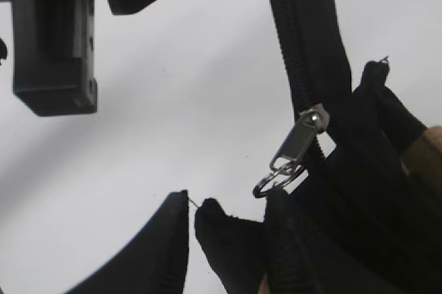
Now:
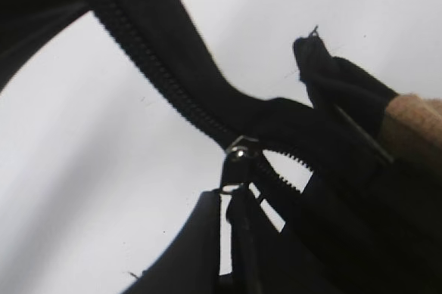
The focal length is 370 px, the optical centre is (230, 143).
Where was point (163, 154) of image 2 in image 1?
[171, 125]
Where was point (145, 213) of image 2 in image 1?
[140, 173]
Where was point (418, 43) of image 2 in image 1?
[422, 95]
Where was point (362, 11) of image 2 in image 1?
[383, 54]
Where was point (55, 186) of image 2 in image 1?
[55, 125]
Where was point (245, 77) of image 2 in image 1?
[266, 79]
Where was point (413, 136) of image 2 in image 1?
[436, 157]
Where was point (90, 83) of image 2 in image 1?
[115, 40]
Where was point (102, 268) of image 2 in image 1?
[84, 213]
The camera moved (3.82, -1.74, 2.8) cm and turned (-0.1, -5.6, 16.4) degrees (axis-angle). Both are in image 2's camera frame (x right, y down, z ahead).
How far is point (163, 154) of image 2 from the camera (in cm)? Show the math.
Match in image 1: (171, 125)
Lens distortion: small
Without the rotation = (171, 125) rotated by (0.1, 5.6, -16.4) degrees = (204, 137)
Disparity in x = 204 - 163 = 41 px
Pixels from centre = 204 - 230 = -26 px
Depth = (focal length · move right - pixels from centre · move ahead) / disparity = (370 · 3.82 - (-26) · 2.8) / 41 = (1413.4 - (-72.8)) / 41 = 1486.2 / 41 = 36.2 cm
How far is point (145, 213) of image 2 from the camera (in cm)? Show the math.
Match in image 1: (140, 173)
Lens distortion: small
Without the rotation = (140, 173) rotated by (0.1, 5.6, -16.4) degrees = (189, 191)
Disparity in x = 189 - 145 = 44 px
Pixels from centre = 189 - 230 = -41 px
Depth = (focal length · move right - pixels from centre · move ahead) / disparity = (370 · 3.82 - (-41) · 2.8) / 44 = (1413.4 - (-114.8)) / 44 = 1528.2 / 44 = 34.7 cm
